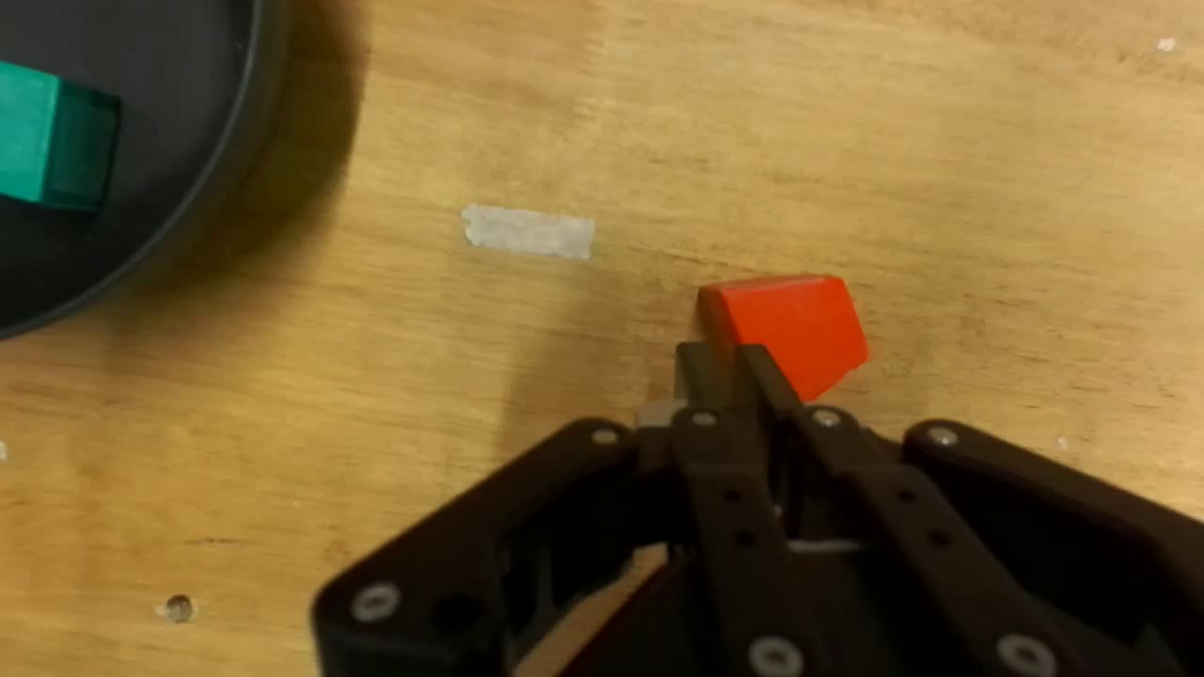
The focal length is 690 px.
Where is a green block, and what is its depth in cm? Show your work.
Pixel: (56, 136)
Endpoints: (39, 205), (62, 79)
Span in pixels = √((62 − 39)² + (205 − 79)²) = 128 px
Real span ≈ 3.4 cm
Distance = focal length × real span / span in pixels = 690 × 3.4 / 128 = 18.3 cm
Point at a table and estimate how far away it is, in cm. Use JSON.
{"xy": [1034, 236], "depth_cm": 22.5}
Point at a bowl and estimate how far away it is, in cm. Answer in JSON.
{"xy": [183, 113], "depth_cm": 20.5}
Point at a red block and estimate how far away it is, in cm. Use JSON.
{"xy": [800, 323], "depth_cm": 18.4}
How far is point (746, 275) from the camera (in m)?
0.22
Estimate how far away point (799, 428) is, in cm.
12.7
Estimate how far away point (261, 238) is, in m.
0.22
